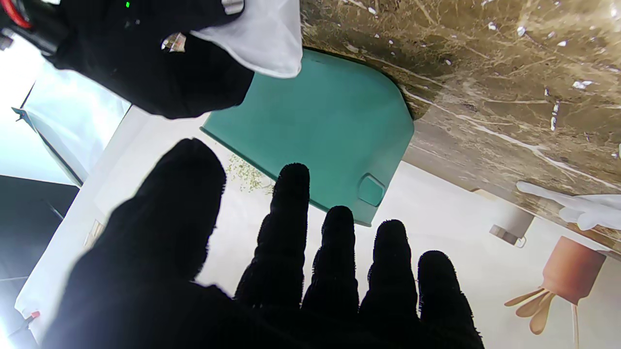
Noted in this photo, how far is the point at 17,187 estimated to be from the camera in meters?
2.152

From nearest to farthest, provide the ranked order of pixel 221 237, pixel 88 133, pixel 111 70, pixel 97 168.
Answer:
1. pixel 111 70
2. pixel 221 237
3. pixel 97 168
4. pixel 88 133

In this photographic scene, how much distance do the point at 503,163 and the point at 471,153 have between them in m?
0.039

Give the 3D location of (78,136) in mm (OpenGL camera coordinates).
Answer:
(-1468, 264, -1633)

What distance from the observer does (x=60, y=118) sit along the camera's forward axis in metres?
1.735

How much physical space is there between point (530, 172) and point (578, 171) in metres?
0.059

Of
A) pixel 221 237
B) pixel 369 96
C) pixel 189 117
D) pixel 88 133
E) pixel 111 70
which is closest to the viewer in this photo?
pixel 111 70

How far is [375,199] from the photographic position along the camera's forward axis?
0.953ft

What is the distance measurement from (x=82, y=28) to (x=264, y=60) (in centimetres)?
10.9

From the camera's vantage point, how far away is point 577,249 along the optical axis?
0.477 m

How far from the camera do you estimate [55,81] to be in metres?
1.840

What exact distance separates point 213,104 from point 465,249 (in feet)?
1.793

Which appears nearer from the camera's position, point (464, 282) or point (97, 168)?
point (464, 282)

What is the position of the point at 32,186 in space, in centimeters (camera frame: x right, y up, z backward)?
(-236.9, -6.4, -219.0)

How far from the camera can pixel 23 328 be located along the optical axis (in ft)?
2.852

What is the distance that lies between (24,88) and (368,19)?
2.768 meters

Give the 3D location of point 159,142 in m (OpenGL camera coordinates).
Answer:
(-0.549, 0.128, -0.936)

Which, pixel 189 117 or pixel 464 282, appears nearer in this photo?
pixel 189 117

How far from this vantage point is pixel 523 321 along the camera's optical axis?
47.0 cm

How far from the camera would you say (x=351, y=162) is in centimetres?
26.0

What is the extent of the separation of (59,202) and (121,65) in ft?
9.782

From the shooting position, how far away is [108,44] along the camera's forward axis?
0.525ft

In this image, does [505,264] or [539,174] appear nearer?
[539,174]
